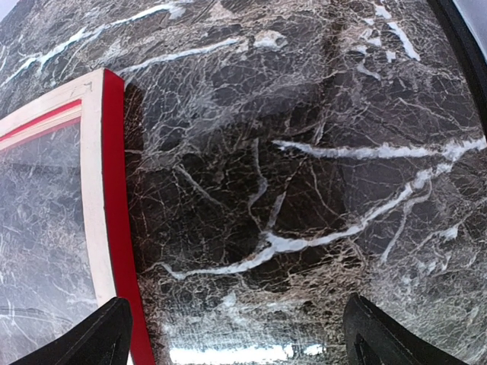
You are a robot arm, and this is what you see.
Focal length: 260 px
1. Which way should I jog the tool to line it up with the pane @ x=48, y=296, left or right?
Left.
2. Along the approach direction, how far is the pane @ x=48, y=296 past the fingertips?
1.5 in.
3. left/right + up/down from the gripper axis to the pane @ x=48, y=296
Left: 5.8 in and down: 2.3 in.
